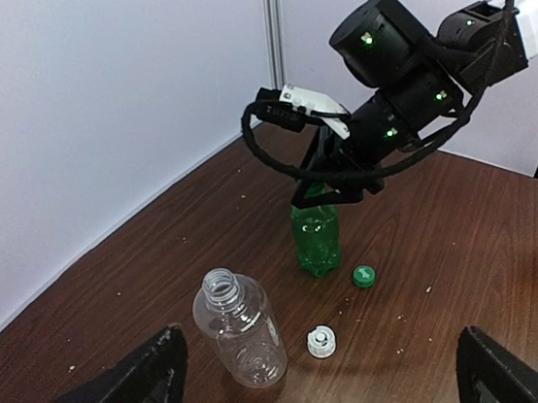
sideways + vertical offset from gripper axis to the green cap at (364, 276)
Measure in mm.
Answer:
right: 59 millimetres, down: 206 millimetres
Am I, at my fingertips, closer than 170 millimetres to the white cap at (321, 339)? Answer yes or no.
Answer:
no
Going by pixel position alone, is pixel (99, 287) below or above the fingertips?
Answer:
above
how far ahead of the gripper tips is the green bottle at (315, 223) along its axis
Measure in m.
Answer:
0.263 metres
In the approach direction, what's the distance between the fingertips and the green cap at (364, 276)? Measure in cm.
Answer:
27.0 centimetres
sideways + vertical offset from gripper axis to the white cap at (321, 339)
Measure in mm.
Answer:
right: 1 millimetre, down: 218 millimetres
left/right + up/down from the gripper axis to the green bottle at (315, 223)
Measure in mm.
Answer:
left: 7 millimetres, down: 117 millimetres
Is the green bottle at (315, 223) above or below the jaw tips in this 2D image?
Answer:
above
